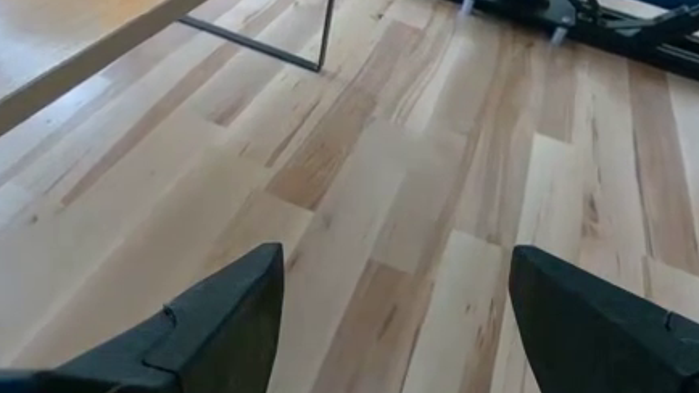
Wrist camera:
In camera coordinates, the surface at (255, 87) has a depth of 0.434 meters.
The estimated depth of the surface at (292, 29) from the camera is 0.508 meters.
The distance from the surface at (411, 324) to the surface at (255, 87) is 0.239 meters.
